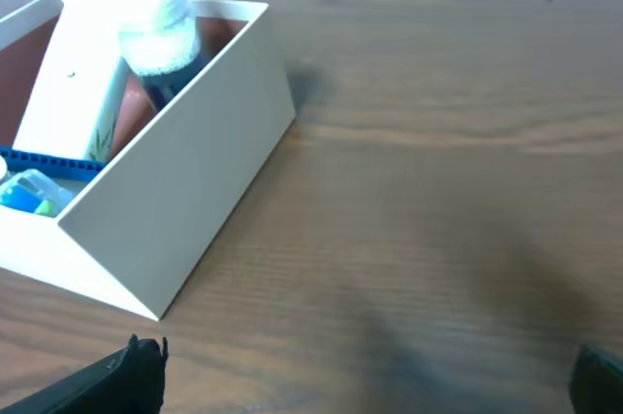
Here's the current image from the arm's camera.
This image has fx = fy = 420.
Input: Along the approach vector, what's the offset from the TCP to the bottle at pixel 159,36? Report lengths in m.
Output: approx. 0.175 m
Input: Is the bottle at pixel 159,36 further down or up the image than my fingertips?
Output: up
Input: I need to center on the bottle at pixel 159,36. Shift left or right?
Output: left
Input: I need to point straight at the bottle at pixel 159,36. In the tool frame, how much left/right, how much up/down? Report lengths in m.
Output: left 0.113 m, up 0.071 m
